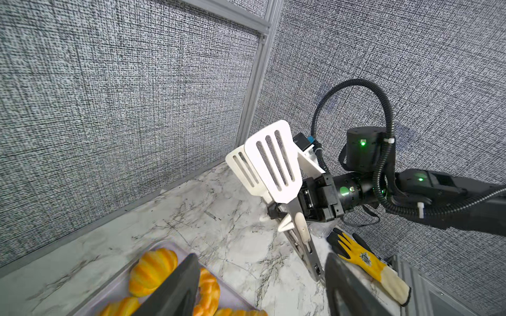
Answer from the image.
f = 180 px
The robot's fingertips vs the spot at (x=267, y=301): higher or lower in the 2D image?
higher
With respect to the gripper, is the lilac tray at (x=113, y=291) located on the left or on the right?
left
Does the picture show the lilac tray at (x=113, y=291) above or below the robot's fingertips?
below
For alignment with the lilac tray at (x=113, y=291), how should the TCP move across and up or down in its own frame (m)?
left: 0.270 / down: 0.261
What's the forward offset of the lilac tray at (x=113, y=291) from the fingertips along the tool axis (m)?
0.127
